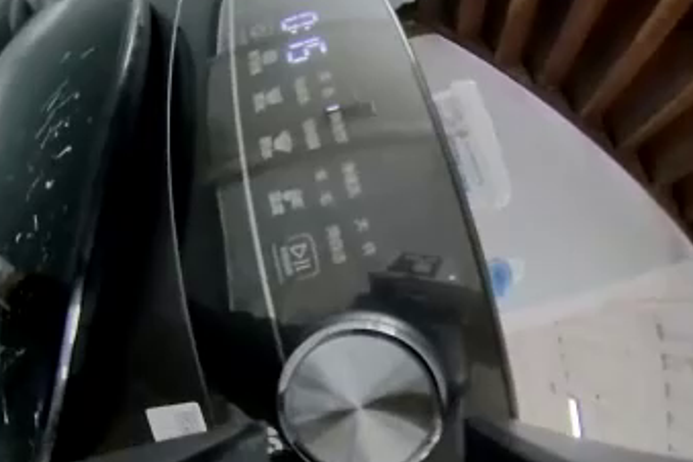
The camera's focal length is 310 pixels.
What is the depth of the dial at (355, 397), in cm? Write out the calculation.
Actual size ≈ 6.4 cm
Edge pixels: (279, 397), (448, 397)
Size in the image = 448 - 279 = 169 px
Distance from the camera = focal length · actual size / size in the image = 310 · 6.4 / 169 = 11.7 cm
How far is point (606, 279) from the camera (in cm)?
143.8
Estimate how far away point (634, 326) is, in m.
2.049
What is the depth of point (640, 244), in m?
1.395
